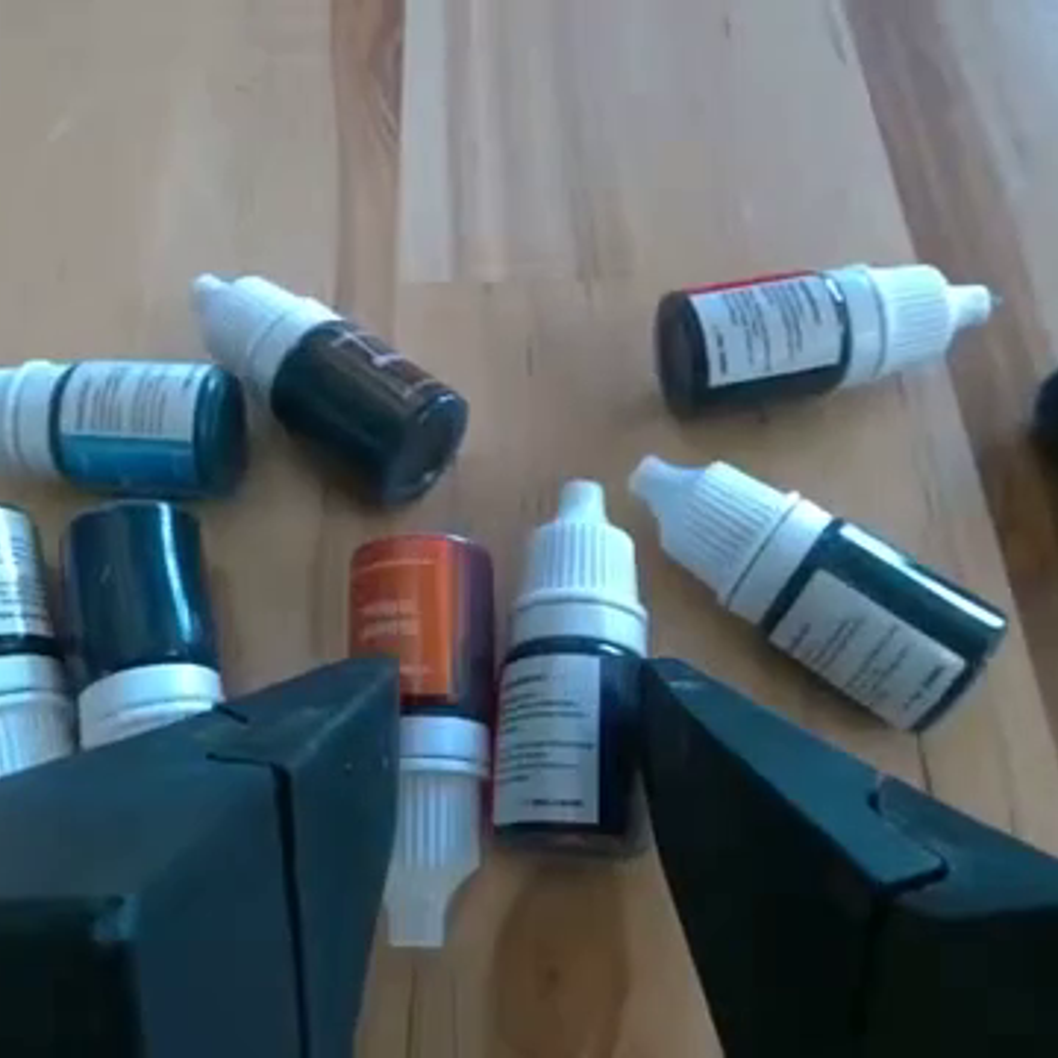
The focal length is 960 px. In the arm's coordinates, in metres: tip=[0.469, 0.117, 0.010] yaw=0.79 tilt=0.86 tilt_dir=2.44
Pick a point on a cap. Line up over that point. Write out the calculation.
Cap: pixel (577, 601)
Going straight down, the gripper lands at: (532, 711)
Gap right in the image ≈ 0.006 m
Gap up in the image ≈ 0.013 m
Image right, in the arm's axes = (cos(yaw), sin(yaw)) = (cos(0.79), sin(0.79)) = (0.704, 0.710)
Image up, in the arm's axes = (-sin(yaw), cos(yaw)) = (-0.710, 0.704)
Move = gap right × image right + gap up × image up = 0.006 × (0.704, 0.710) + 0.013 × (-0.710, 0.704) = (-0.005, 0.013) m
Target = tip + move = (0.469, 0.117) + (-0.005, 0.013) = (0.464, 0.130) m
Length of the move = √((-0.005)² + 0.013²) = 0.014 m
Already lined up (within 0.02 m)? 0.014 < 0.02, so yes
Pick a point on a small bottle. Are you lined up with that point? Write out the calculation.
Small bottle: pixel (856, 612)
Going straight down, the gripper lands at: (532, 711)
Gap right in the image ≈ 0.040 m
Gap up in the image ≈ 0.012 m
Image right, in the arm's axes = (cos(yaw), sin(yaw)) = (cos(0.79), sin(0.79)) = (0.704, 0.710)
Image up, in the arm's axes = (-sin(yaw), cos(yaw)) = (-0.710, 0.704)
Move = gap right × image right + gap up × image up = 0.040 × (0.704, 0.710) + 0.012 × (-0.710, 0.704) = (0.020, 0.037) m
Target = tip + move = (0.469, 0.117) + (0.020, 0.037) = (0.489, 0.154) m
Length of the move = √(0.020² + 0.037²) = 0.042 m
Lined up (within 0.02 m)? 0.042 ≥ 0.02, so no
